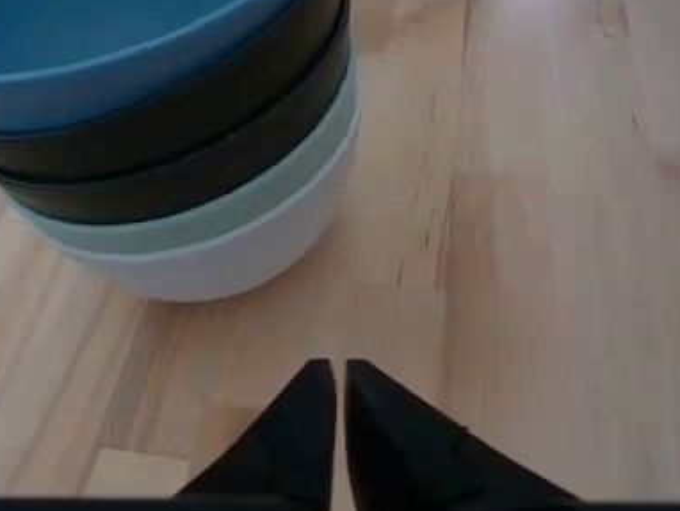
**Question:** Which way should you move, and how far in each direction, so you point directly at the pale mint green bowl at (196, 225) (meters)?
**Answer:** left: 0.042 m, up: 0.012 m

**Question:** How far left or right should I steer the arm to line up with the black bowl at (145, 134) (meters)?
**Answer:** left: 0.051 m

**Question:** The blue bowl at (31, 47), left of the hand or right of it?
**Answer:** left

**Question:** Which way must you shift to be aligned with the white bowl at (209, 269): left or right?
**Answer:** left

**Question:** What advance is still needed to bring the fingertips level with the pale mint green bowl at (196, 225) (meters)?
**Answer:** 0.088 m

**Question:** How far ahead of your fingertips is the white bowl at (209, 269), counting only the way the gripper faces (meters)?
**Answer:** 0.101 m

**Question:** Along the viewing direction, how far away is the blue bowl at (31, 47) (meters)?
**Answer:** 0.231 m

**Question:** Tell me whether the jaws would still fall short of the black bowl at (145, 134) once pushed 0.04 m along their axis. Return a boolean.
**Answer:** true

